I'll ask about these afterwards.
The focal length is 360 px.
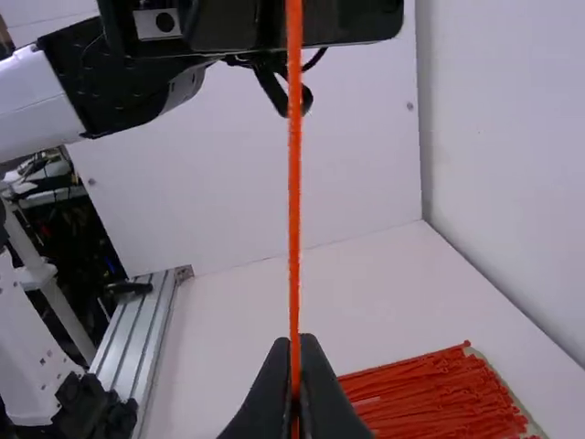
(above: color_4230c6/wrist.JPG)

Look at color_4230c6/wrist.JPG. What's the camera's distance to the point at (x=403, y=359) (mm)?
582 mm
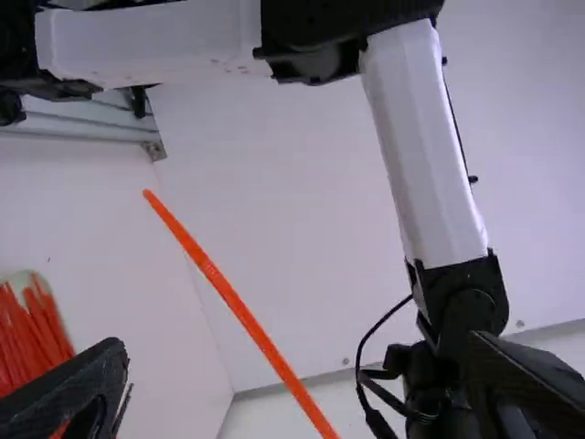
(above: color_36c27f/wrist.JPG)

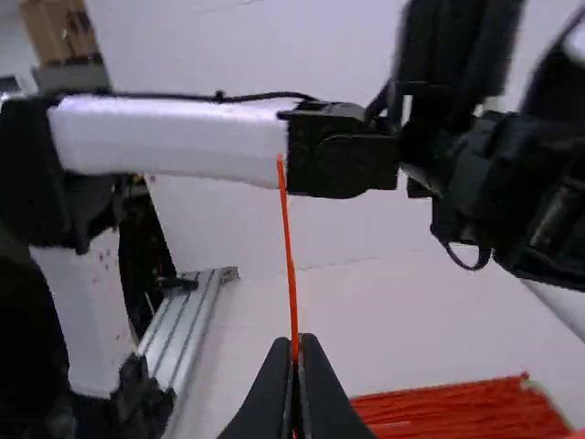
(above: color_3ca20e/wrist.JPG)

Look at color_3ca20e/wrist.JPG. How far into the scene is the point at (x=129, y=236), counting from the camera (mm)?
1821 mm
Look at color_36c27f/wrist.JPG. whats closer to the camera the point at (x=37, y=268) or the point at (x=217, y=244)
the point at (x=37, y=268)
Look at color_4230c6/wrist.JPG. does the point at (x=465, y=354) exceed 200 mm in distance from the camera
yes
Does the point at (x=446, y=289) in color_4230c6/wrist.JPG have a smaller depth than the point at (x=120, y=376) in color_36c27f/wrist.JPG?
no
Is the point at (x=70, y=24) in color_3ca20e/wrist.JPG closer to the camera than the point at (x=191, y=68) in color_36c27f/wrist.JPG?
no
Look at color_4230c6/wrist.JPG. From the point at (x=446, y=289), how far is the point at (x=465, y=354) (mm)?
169 mm
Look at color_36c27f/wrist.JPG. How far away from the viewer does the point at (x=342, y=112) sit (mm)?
765 mm
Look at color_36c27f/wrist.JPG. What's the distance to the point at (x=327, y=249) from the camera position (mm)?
825 mm
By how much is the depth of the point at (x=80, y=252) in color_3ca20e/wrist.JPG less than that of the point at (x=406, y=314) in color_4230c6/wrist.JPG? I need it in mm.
363 mm
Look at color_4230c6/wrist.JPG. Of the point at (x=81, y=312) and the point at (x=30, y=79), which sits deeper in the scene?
the point at (x=81, y=312)
